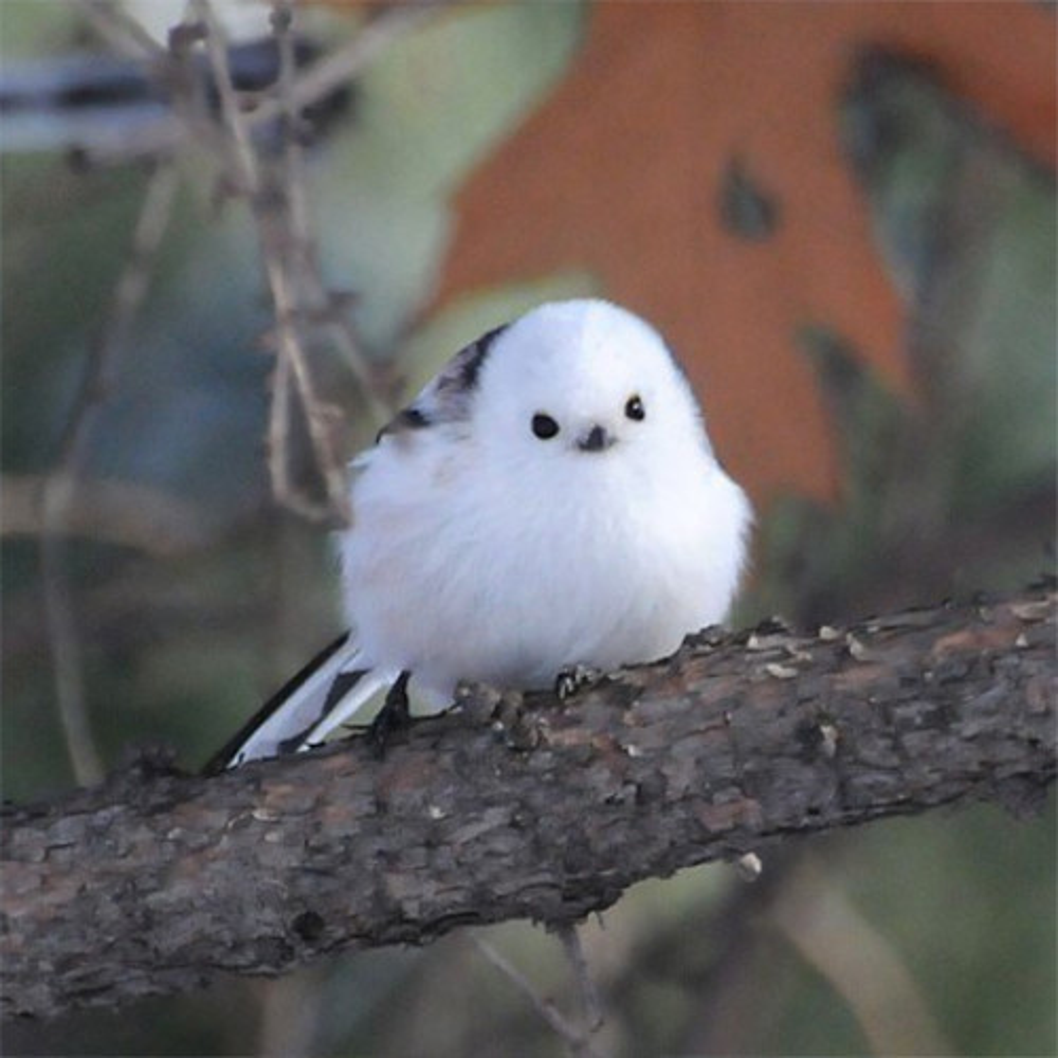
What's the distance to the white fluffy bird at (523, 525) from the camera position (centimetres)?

Somewhere near 50.0cm.

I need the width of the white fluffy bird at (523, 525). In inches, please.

Roughly 2.0in.

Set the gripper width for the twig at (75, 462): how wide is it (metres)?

0.004m or so.

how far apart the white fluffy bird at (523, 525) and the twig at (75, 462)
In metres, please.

About 0.100m.

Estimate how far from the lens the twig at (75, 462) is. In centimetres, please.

56.4cm.

